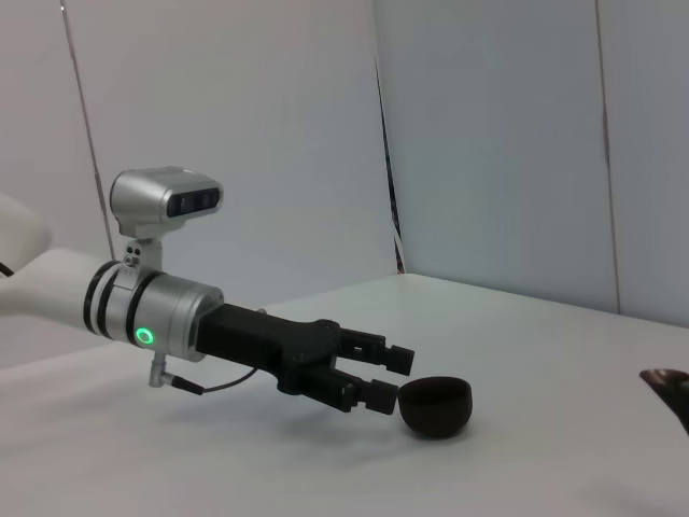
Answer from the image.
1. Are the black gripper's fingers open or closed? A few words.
Open, fingers apart
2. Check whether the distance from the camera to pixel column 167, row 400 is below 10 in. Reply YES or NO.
NO.
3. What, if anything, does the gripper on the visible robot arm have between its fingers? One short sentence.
Nothing is clearly held between its fingers, though they are right next to a dark rounded bowl or cup.
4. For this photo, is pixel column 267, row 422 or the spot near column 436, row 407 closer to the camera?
The spot near column 436, row 407.
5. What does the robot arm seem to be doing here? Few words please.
Reaching for a dark bowl or cup
